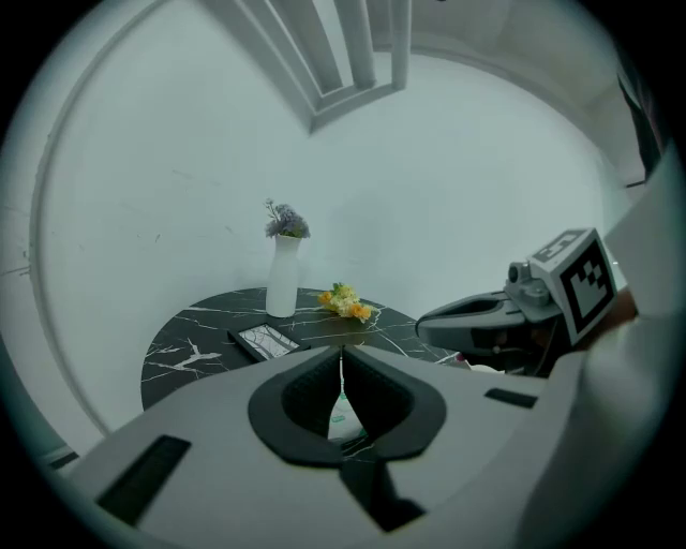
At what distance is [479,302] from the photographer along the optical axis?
0.503ft

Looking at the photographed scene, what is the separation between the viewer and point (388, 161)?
0.71 meters

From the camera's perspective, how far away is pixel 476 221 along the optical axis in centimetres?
62.3

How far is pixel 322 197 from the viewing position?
80.8cm

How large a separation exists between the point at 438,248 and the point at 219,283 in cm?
91.8

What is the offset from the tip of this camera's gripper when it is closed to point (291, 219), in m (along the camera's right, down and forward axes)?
(-0.142, -0.191, 0.296)

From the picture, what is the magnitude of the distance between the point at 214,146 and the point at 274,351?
599mm

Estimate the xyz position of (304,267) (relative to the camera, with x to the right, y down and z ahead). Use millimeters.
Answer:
(-196, -19, 852)

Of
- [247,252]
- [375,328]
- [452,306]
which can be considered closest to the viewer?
[452,306]

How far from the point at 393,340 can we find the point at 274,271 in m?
0.40

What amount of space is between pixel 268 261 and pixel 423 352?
0.73m

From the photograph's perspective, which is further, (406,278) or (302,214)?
(302,214)

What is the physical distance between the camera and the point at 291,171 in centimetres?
74.4

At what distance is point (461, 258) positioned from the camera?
0.66m

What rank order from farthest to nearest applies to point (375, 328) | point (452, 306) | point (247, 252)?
point (247, 252) > point (375, 328) > point (452, 306)

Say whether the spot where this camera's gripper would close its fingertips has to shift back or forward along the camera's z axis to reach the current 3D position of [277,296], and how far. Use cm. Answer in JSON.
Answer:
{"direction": "forward", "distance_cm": 33.4}

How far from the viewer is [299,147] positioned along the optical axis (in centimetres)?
75.4

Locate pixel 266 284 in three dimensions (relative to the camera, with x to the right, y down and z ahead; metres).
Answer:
(-0.373, 0.068, 0.757)

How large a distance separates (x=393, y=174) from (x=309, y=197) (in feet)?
1.50

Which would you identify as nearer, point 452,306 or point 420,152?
point 452,306

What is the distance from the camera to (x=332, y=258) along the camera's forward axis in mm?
816

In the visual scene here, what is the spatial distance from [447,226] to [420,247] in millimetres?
165

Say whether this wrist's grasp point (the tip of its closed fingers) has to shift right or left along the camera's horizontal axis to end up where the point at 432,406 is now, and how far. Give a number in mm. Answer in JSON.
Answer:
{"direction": "right", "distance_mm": 23}

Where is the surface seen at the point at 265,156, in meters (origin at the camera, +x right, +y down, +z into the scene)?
(-0.318, -0.481, 0.553)

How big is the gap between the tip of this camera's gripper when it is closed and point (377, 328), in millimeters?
425

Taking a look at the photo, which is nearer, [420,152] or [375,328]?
[375,328]

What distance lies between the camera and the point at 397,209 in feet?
2.36
